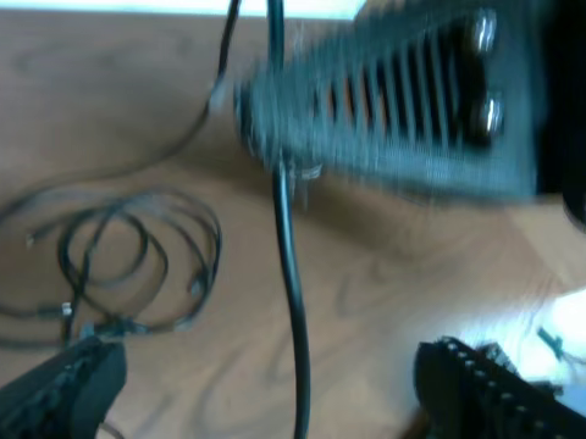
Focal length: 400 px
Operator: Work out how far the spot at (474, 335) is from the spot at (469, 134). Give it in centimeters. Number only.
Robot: 62.7
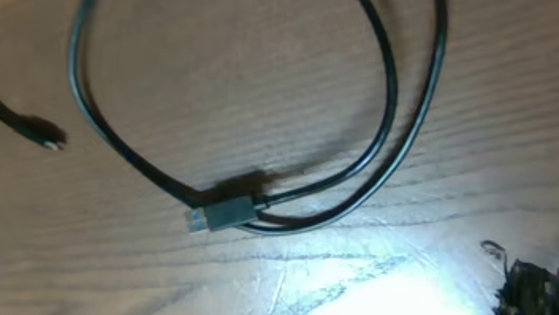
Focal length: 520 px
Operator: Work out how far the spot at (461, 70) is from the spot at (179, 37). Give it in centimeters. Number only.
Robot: 13.3
